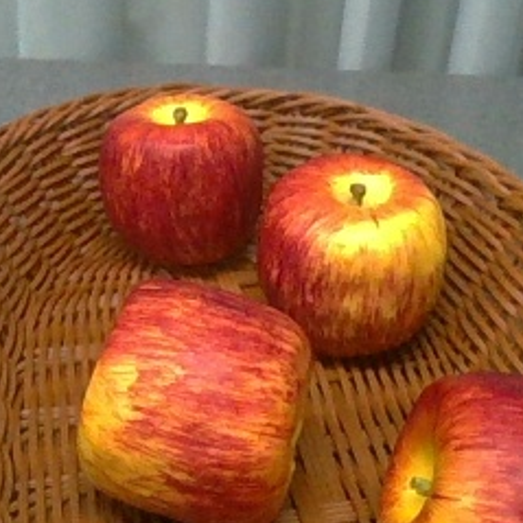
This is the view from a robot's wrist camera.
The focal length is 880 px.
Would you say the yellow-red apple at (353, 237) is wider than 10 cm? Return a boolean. false
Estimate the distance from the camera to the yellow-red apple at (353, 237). 29.8 cm
